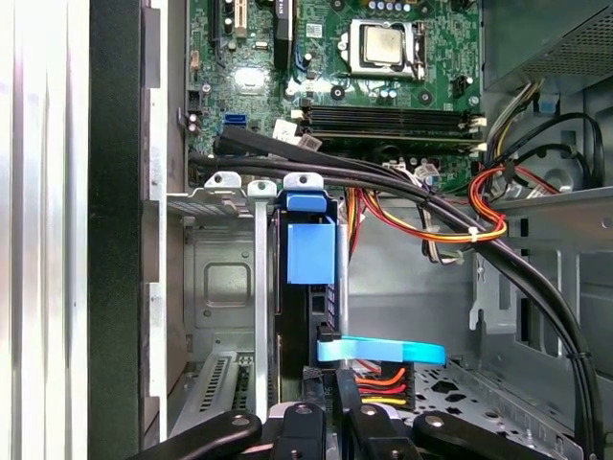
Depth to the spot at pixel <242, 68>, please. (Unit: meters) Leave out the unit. 0.303
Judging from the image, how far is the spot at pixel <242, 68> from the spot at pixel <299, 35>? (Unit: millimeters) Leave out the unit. 55
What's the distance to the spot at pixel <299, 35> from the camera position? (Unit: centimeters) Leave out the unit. 30.9
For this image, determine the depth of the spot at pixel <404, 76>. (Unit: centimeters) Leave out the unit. 31.3
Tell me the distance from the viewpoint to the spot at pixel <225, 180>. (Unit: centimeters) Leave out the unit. 16.0
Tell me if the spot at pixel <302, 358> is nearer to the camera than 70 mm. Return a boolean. false
